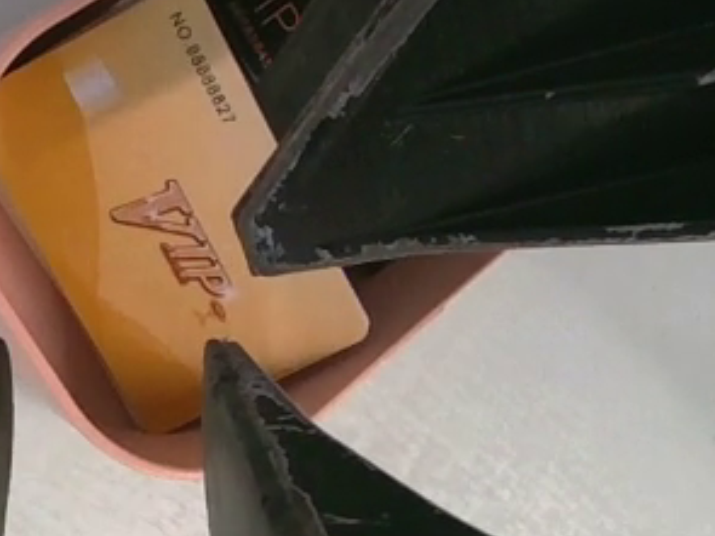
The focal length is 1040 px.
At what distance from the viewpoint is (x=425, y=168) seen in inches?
6.47

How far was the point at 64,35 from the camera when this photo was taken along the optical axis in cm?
21.7

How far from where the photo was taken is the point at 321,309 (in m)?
0.226

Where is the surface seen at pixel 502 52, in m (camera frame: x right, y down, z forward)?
(0.020, -0.031, 0.155)

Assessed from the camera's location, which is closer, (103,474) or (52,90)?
(52,90)

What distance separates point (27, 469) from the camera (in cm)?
23.0

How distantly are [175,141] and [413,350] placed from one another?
105 mm

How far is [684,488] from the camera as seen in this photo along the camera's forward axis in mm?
358

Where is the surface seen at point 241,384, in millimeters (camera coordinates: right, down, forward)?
(-13, 13, 118)

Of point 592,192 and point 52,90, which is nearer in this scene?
point 592,192

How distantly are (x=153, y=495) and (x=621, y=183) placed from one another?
140 millimetres

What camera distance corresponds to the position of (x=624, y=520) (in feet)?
1.130

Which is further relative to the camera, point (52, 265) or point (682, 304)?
point (682, 304)

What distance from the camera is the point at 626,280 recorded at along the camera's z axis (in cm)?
33.5

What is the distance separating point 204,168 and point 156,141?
0.012m

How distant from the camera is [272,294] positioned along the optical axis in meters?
0.223

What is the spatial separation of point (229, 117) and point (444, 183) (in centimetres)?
7.0

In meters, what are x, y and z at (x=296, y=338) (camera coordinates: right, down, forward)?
(-0.014, 0.015, 0.226)

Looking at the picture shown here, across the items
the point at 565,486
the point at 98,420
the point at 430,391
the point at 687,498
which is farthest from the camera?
the point at 687,498

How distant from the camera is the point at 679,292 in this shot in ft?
1.145

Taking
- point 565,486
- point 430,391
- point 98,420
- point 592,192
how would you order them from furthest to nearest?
point 565,486
point 430,391
point 98,420
point 592,192

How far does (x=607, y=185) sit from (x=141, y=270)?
9.7 centimetres

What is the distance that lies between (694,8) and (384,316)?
10.3cm
